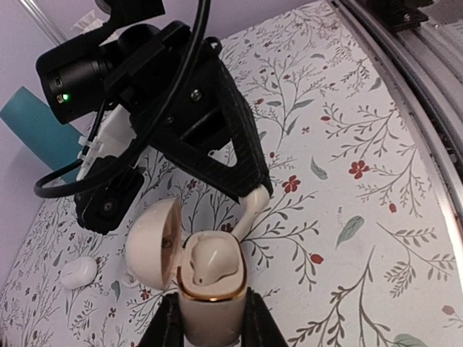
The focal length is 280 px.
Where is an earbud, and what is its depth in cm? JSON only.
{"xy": [214, 258], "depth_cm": 7.8}
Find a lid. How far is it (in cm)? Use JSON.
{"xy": [153, 240], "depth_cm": 7.7}
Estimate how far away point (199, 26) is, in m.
0.13
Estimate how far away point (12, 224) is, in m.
0.50
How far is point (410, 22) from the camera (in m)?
0.28
